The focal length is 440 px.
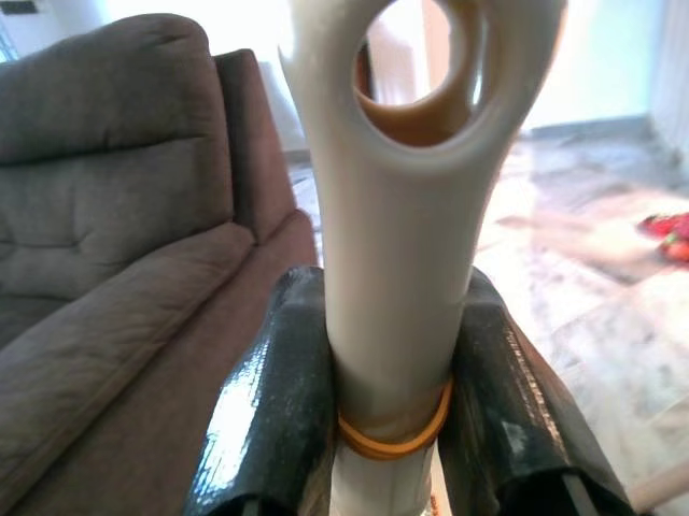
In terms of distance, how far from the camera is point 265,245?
3.122ft

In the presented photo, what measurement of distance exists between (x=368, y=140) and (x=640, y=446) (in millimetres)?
1069

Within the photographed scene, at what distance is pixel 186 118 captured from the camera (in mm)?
817

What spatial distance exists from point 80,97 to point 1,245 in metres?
0.510

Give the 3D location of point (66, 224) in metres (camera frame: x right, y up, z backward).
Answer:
(-0.599, 0.069, -0.924)

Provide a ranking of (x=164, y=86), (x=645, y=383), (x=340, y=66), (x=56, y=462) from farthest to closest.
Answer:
1. (x=645, y=383)
2. (x=164, y=86)
3. (x=56, y=462)
4. (x=340, y=66)

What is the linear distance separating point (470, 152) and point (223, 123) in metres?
0.868

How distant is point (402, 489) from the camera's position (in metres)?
0.084

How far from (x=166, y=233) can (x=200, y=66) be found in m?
0.326

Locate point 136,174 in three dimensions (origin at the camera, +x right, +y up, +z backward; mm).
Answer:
(-407, 158, -837)

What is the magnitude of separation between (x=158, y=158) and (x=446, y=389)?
34.28 inches

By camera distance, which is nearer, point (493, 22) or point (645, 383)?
point (493, 22)

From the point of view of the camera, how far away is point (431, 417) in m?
0.072

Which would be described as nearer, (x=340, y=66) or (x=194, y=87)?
(x=340, y=66)

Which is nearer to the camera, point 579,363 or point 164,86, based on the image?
point 164,86

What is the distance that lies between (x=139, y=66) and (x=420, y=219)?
87.4 centimetres

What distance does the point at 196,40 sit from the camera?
823 mm

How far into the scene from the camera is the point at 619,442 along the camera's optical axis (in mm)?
892

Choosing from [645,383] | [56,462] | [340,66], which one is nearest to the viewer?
[340,66]

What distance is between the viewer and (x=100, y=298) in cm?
75.3

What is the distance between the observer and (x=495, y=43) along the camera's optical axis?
0.074 meters

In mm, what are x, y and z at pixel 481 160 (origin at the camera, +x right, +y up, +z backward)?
(25, 18, -81)

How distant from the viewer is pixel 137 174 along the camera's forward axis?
0.836 metres
